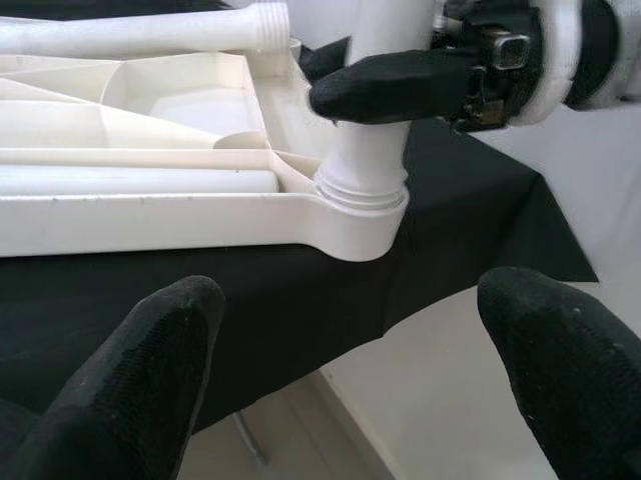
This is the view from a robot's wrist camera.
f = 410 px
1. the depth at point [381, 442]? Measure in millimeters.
approximately 808 mm
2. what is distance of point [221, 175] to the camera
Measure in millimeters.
approximately 231 mm
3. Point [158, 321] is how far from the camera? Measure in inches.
approximately 2.9 in
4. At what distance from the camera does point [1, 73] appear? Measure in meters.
approximately 0.288 m
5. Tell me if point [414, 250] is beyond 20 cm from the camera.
yes
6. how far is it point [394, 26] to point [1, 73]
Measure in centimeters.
approximately 29.0 cm
